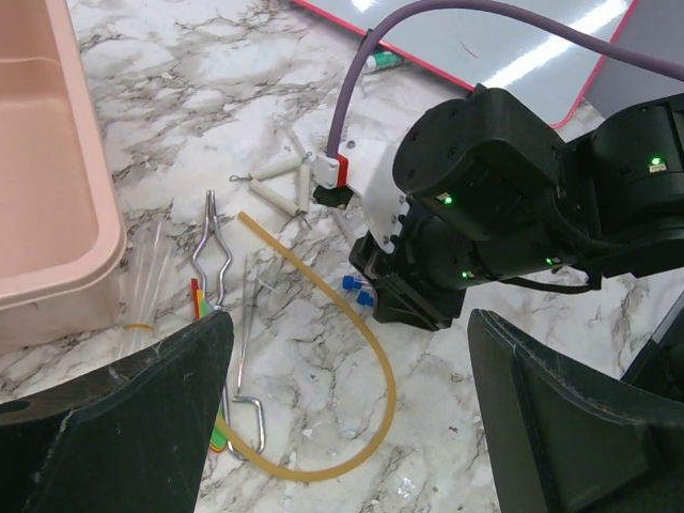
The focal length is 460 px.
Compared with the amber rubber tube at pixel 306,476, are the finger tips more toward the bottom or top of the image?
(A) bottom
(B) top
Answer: B
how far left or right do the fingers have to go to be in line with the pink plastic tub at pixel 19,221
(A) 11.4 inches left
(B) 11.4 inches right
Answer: A
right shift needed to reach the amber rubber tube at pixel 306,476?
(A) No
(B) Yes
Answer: A
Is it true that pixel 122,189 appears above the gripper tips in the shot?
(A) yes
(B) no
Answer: A
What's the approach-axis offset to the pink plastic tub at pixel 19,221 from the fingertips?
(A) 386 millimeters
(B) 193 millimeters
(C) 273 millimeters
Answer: B
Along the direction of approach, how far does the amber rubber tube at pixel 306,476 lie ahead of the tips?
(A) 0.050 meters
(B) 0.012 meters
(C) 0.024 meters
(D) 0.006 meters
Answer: C
